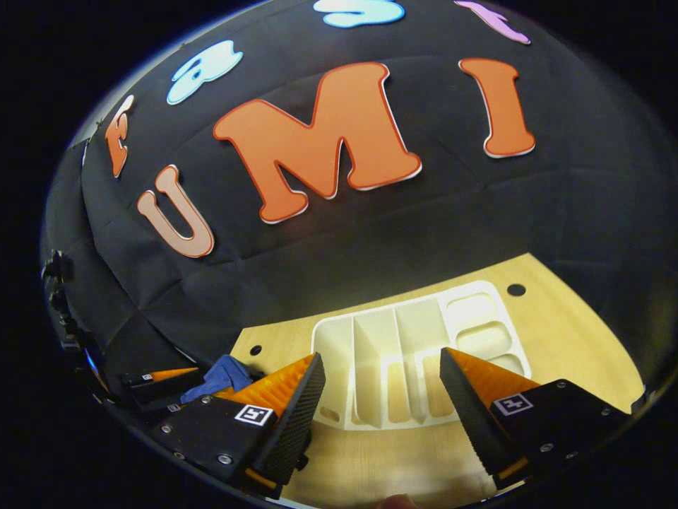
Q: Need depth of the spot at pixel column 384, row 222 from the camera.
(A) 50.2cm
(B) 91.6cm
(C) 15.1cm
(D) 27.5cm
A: A
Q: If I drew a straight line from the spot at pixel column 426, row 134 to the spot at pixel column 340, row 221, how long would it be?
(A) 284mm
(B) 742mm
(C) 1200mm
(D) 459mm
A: A
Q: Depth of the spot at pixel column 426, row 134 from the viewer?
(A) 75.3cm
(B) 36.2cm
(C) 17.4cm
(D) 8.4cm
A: B
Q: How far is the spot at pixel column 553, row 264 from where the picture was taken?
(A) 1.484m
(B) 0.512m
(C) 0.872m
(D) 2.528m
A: B
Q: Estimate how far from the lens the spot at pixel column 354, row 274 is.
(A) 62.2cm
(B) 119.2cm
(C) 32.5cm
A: A
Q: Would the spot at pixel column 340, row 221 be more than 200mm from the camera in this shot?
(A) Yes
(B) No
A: A
